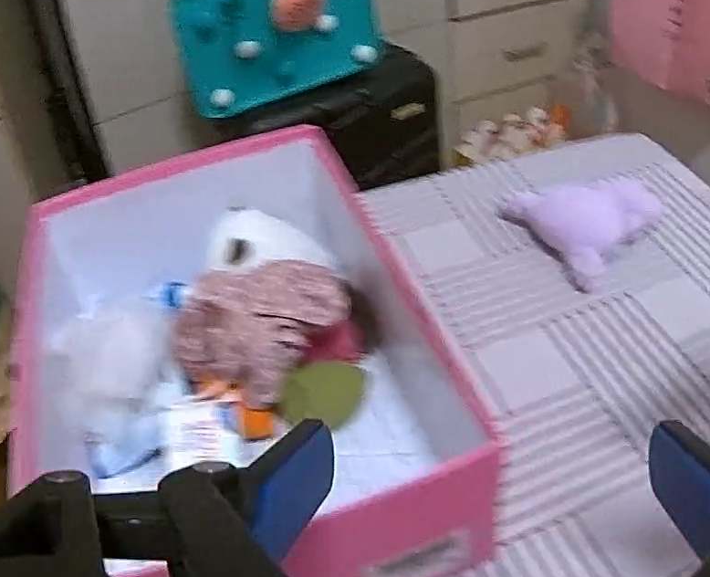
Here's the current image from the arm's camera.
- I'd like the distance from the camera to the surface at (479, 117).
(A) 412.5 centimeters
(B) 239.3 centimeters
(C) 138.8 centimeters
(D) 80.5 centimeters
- (C) 138.8 centimeters
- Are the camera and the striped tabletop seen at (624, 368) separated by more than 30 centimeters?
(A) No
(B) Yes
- (B) Yes
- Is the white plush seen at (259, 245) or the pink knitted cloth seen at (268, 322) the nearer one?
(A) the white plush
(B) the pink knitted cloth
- (B) the pink knitted cloth
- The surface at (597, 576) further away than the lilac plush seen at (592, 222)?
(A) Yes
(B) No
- (B) No
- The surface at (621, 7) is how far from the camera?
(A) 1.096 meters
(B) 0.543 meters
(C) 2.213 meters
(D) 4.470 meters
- (A) 1.096 meters
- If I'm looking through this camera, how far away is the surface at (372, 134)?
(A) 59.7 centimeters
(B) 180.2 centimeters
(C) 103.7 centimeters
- (C) 103.7 centimeters
